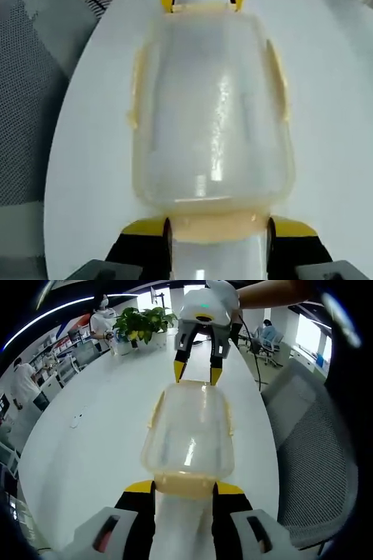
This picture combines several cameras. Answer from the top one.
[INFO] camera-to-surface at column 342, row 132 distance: 0.219 m
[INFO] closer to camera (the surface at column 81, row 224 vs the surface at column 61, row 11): the surface at column 81, row 224
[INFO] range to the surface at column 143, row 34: 0.275 m
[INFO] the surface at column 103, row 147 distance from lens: 0.223 m
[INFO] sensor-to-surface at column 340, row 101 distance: 0.234 m
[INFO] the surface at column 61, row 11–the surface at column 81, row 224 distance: 0.315 m
